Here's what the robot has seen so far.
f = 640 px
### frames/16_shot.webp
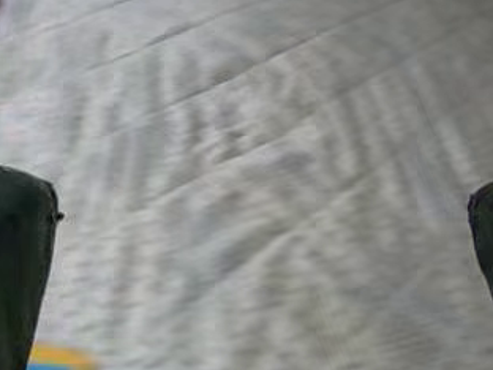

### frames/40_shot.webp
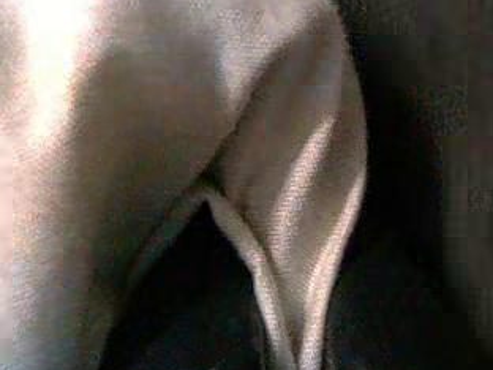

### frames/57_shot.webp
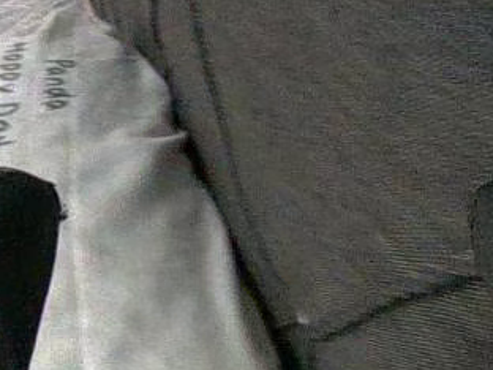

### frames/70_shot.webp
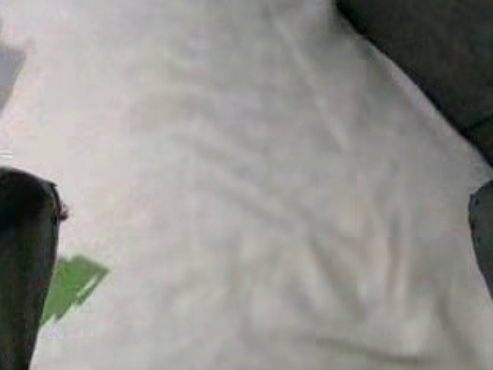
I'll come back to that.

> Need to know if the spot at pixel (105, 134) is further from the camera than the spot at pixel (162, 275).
Yes.
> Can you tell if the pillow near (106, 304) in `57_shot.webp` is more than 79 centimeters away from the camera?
No.
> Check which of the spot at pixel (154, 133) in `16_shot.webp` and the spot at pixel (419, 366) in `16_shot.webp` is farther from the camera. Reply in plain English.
The spot at pixel (154, 133) in `16_shot.webp` lies farther out.
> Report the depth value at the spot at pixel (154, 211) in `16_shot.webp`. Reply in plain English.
About 52.2 centimeters from the camera.
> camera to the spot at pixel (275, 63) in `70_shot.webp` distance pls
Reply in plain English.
I'd say 41.0 centimeters.
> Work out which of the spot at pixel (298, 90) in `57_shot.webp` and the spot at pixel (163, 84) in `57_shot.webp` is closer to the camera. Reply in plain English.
the spot at pixel (298, 90) in `57_shot.webp`
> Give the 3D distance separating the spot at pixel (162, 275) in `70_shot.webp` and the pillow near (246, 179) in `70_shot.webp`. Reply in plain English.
About 7.0 centimeters, straight-line.
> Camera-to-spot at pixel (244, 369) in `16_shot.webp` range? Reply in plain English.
About 43.6 centimeters from the camera.
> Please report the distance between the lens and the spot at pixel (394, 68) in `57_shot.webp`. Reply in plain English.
The camera is 15.6 centimeters from the spot at pixel (394, 68) in `57_shot.webp`.
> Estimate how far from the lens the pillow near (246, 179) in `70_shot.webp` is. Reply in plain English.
It's about 35.5 centimeters away.
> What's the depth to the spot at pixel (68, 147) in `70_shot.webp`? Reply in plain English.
Depth: 39.3 centimeters.
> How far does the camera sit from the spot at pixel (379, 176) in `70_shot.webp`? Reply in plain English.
Estimated at 35.3 centimeters.
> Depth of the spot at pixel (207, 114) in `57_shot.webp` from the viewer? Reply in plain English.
Its depth is about 37.2 centimeters.
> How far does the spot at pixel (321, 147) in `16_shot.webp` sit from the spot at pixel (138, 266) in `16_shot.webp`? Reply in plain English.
~23.2 centimeters
